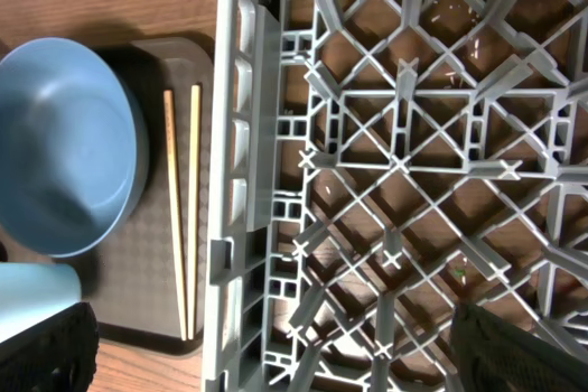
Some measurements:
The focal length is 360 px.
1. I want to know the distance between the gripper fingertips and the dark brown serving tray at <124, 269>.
32.1 cm
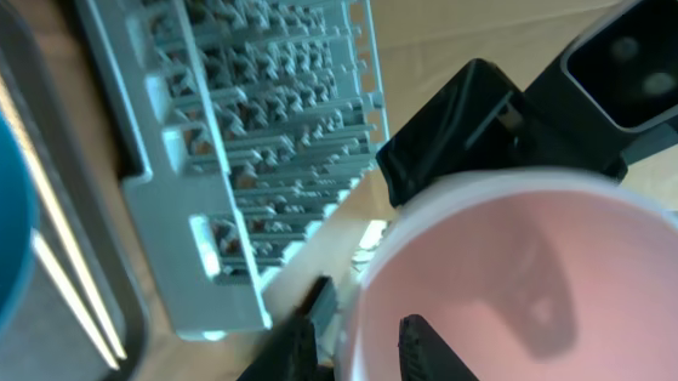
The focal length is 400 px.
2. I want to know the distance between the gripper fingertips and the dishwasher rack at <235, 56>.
41.6 cm
